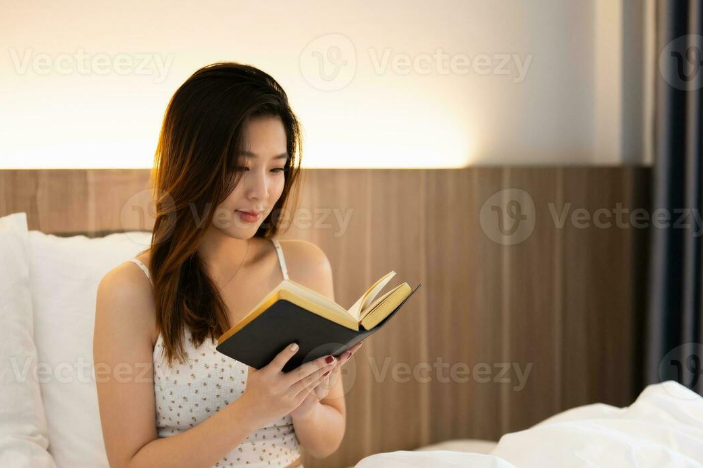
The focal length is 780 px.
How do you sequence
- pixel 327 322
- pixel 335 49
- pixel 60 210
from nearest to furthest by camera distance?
pixel 327 322 → pixel 60 210 → pixel 335 49

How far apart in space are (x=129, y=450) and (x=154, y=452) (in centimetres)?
6

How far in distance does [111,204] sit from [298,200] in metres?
0.47

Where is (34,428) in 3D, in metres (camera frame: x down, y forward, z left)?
(0.40, 1.62, 0.65)

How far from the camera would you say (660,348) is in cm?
253

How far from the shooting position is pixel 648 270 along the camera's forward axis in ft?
8.45

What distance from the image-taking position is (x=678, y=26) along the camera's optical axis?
2541 millimetres

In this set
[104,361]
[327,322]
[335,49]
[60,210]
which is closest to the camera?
[327,322]

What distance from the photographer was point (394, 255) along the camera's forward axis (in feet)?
7.47

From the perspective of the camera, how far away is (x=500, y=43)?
260 cm

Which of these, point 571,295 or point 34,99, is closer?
point 34,99

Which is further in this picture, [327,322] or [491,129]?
[491,129]

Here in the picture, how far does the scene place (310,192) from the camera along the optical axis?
216 centimetres

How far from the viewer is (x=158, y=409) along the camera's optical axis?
1461mm

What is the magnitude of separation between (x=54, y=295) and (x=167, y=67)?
2.33ft

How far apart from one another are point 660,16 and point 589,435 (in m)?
1.58

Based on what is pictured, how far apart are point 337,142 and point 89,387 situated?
103 cm

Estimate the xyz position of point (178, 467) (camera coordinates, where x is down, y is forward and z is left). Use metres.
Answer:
(0.40, 1.34, 0.29)

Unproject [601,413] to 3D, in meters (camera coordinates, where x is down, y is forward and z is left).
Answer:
(0.41, 1.78, -0.57)

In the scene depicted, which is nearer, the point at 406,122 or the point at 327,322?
the point at 327,322

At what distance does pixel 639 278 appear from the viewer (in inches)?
104

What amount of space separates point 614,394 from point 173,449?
1.76 m

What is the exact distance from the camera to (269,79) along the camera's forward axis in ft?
4.98
